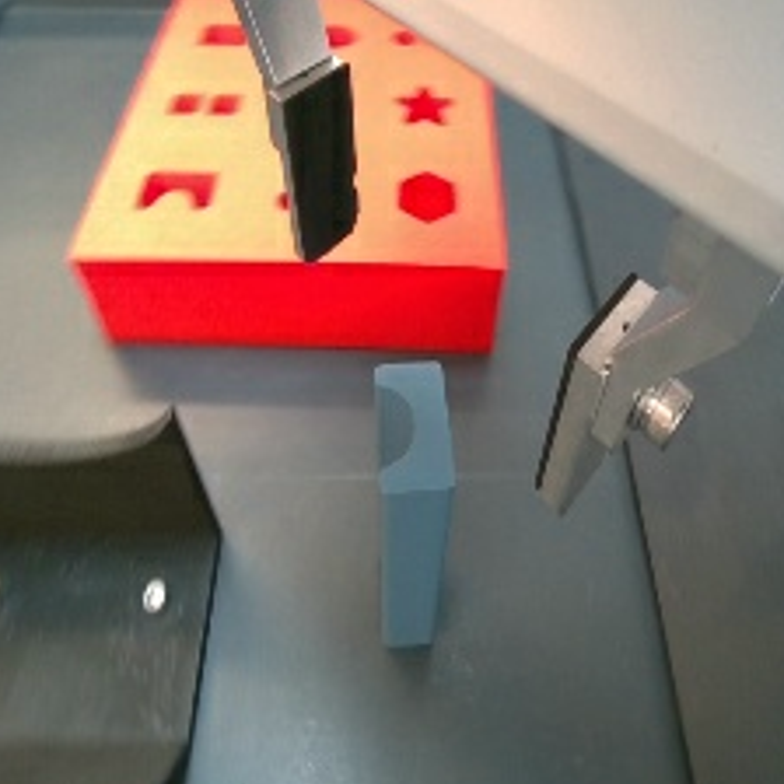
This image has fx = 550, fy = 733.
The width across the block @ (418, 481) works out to 2.1 centimetres.
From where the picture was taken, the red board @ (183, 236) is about 28.9 centimetres away.
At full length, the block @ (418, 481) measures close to 10.1 centimetres.
